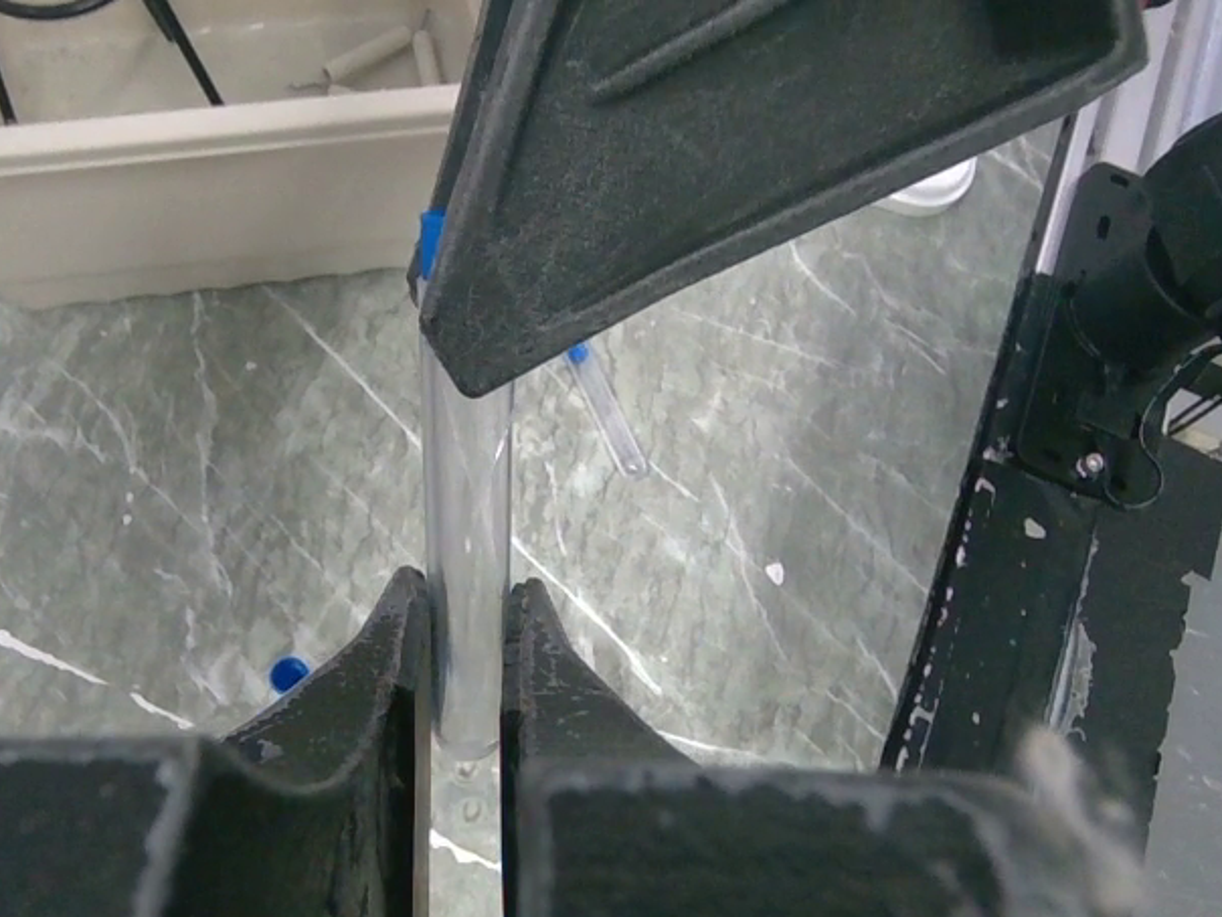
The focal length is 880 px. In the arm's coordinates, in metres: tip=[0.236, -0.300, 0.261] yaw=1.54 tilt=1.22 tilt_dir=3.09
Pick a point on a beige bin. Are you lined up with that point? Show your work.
Beige bin: at (142, 193)
Spot straight below the gripper: (481, 593)
Gap right in the picture ~ -0.132 m
Gap up in the picture ~ 0.184 m
Picture right, in the arm's axes = (cos(yaw), sin(yaw)) = (cos(1.54), sin(1.54)) = (0.031, 1.000)
Picture up, in the arm's axes = (-sin(yaw), cos(yaw)) = (-1.000, 0.031)
Move = gap right * picture right + gap up * picture up = -0.132 * (0.031, 1.000) + 0.184 * (-1.000, 0.031) = (-0.188, -0.126) m
New position = tip + move = (0.236, -0.300) + (-0.188, -0.126) = (0.048, -0.426) m
Distance to move = sqrt((-0.188)**2 + (-0.126)**2) = 0.226 m
Lined up (within 0.02 m)? 0.226 >= 0.02, so no
